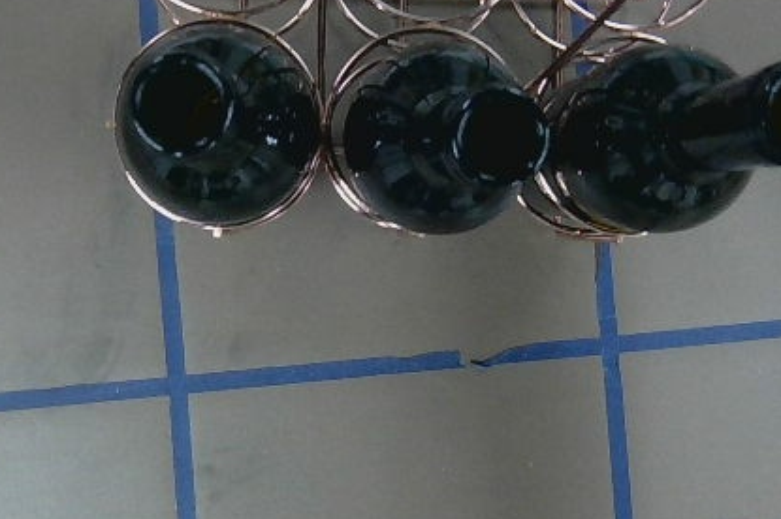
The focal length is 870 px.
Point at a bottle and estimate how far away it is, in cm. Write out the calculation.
Location: (661, 134)
Endpoints: (698, 51), (698, 222)
Apparent span = 222 - 51 = 171 px
True span ≈ 6.3 cm
Distance = focal length × true span / apparent span = 870 × 6.3 / 171 = 32.1 cm
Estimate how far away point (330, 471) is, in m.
0.471
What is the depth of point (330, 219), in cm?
47.4
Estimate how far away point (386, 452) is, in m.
0.474
